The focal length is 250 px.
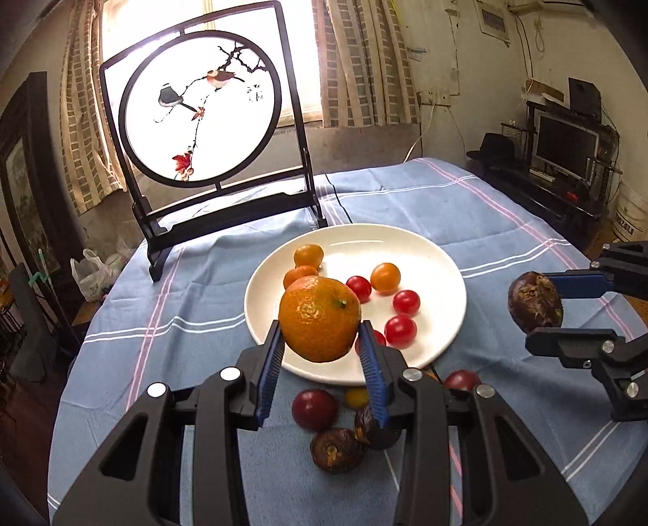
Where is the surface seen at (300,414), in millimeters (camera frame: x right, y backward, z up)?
(-16, -171, -118)

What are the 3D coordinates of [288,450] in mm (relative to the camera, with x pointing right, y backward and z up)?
(-27, -168, -157)

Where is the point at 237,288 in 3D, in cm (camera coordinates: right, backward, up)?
(-12.2, -35.2, -3.3)

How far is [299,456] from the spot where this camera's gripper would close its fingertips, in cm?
13.0

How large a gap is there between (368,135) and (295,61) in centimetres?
50.2

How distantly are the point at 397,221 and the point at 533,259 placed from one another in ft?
0.844

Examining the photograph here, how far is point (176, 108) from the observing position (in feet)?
1.018

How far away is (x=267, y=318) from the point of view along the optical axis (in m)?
0.275

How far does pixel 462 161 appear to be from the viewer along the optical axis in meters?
1.134

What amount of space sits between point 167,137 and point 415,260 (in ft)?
1.487

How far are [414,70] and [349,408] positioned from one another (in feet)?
4.385

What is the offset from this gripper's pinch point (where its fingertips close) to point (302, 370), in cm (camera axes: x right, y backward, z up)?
(-1.5, -6.7, -5.4)

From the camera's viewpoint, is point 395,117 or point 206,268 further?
point 395,117

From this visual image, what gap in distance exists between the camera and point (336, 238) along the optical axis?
1.235ft

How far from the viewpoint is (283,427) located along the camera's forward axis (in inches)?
7.35

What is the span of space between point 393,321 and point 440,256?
0.425 feet

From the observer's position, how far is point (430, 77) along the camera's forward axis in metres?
0.886

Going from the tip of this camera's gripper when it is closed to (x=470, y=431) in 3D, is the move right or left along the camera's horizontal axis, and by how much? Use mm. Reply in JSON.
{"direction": "right", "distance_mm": 47}

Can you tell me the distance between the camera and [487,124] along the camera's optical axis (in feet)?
3.344

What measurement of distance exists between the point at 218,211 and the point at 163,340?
269 millimetres

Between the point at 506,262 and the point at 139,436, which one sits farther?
the point at 506,262

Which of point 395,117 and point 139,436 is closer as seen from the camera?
point 139,436

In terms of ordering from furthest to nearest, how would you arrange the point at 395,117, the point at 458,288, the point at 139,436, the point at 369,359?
1. the point at 395,117
2. the point at 458,288
3. the point at 369,359
4. the point at 139,436

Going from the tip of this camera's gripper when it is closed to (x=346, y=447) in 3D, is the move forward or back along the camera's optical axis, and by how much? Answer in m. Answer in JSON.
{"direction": "forward", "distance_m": 0.019}

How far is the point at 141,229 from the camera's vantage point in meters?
0.391

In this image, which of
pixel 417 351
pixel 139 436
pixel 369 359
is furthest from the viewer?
pixel 417 351

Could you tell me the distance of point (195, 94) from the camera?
0.310 m
